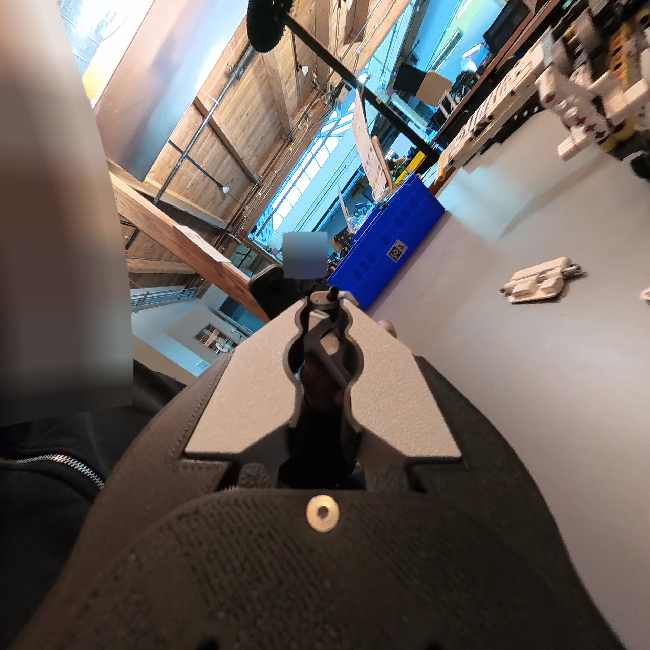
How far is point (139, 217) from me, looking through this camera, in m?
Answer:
about 1.933 metres
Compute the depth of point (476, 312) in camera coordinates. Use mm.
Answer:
about 234 millimetres
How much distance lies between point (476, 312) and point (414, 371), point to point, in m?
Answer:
about 0.180 metres
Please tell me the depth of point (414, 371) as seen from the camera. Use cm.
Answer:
about 8.7 centimetres
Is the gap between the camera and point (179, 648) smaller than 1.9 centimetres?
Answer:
no
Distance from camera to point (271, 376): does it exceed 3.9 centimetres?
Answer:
yes
